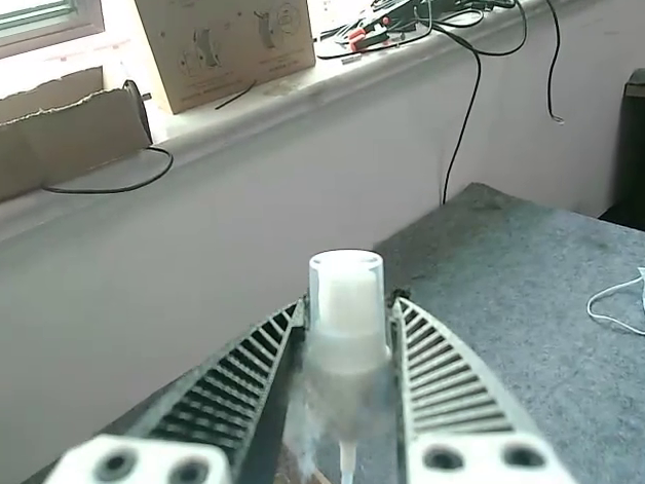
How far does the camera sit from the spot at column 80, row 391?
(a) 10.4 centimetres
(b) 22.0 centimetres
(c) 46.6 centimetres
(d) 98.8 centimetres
c
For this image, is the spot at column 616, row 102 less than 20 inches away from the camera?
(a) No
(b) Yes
a
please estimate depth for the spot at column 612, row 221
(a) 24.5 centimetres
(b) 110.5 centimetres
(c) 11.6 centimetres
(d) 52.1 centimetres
b
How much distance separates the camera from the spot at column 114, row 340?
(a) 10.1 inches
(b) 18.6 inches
b
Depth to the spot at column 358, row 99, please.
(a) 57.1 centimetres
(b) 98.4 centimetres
a
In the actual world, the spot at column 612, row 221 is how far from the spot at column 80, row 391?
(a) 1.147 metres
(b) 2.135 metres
a
